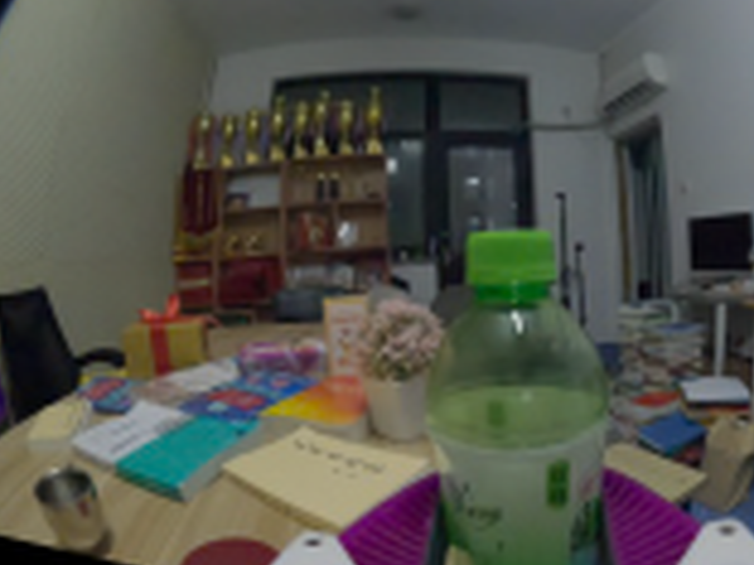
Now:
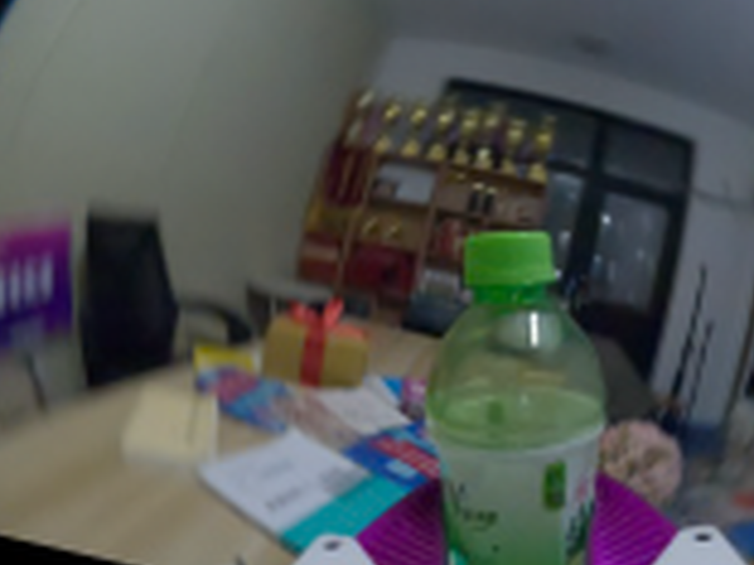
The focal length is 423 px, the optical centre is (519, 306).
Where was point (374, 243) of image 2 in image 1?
[239, 257]
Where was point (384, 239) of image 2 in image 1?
[247, 250]
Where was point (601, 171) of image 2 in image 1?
[439, 129]
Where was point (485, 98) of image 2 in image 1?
[312, 90]
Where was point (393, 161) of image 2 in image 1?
[240, 174]
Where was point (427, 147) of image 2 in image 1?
[267, 151]
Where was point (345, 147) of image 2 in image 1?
[194, 174]
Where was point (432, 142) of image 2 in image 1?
[271, 145]
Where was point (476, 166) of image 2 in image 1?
[315, 156]
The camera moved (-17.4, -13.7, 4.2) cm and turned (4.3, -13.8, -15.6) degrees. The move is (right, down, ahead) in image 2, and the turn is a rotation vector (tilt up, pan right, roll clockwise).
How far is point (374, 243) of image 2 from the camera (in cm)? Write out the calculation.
In image 1: (239, 257)
Lens distortion: too large to triangulate
Depth by eye ≈ 309.9 cm
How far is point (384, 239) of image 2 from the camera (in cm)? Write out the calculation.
In image 1: (247, 250)
Lens distortion: too large to triangulate
Depth by eye ≈ 310.3 cm
